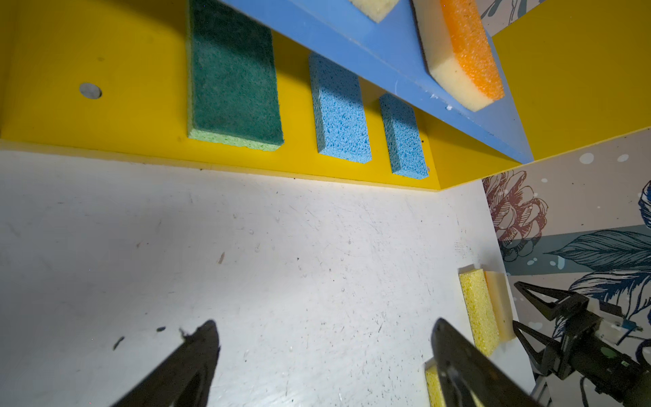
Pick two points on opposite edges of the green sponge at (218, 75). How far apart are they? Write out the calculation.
Real span ~ 7.3 cm
Edge pixels: (188, 76), (275, 74)
Apparent span = sqrt((275 - 188)**2 + (76 - 74)**2) = 87 px
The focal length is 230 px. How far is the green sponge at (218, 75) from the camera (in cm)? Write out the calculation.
Distance = focal length * real span / apparent span = 230 * 7.3 / 87 = 19.3 cm
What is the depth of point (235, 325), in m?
0.168
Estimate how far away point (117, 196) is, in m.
0.145
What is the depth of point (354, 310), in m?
0.241
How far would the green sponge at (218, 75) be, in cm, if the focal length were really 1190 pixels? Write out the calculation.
Distance = focal length * real span / apparent span = 1190 * 7.3 / 87 = 99.9 cm
